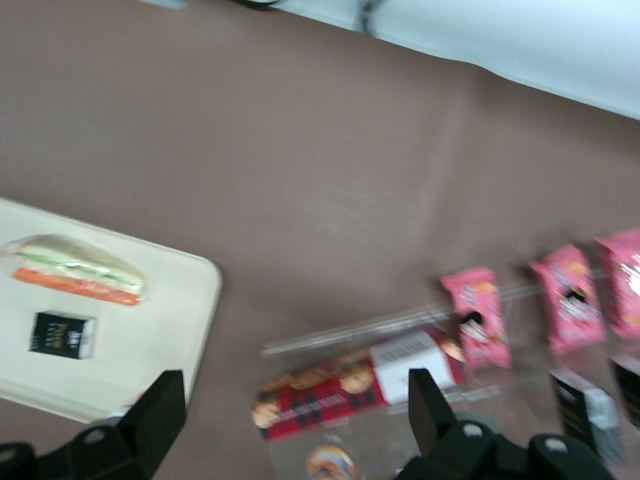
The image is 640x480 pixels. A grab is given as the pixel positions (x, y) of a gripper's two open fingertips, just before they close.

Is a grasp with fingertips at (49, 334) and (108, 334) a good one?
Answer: No

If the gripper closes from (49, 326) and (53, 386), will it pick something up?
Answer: No

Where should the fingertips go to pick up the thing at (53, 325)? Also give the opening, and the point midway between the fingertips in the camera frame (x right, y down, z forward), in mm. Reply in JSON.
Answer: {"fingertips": [[63, 358], [72, 305]], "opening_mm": 75, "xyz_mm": [-361, 130, 538]}

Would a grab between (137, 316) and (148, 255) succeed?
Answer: No

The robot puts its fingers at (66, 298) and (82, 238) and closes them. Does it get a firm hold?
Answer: Yes

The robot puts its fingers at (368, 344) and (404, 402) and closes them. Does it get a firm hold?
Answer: Yes

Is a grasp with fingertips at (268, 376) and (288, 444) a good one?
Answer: No

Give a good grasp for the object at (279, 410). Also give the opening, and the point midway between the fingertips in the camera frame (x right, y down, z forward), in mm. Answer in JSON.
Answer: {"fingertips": [[360, 345], [383, 412]], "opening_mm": 83, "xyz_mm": [56, 162, 449]}

